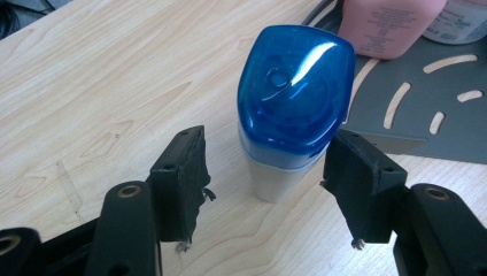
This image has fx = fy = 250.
what depth is the blue cap at
Use mm. approximately 69 mm
How wide is the blue cap where the fingers would close on it? Use mm. approximately 31 mm
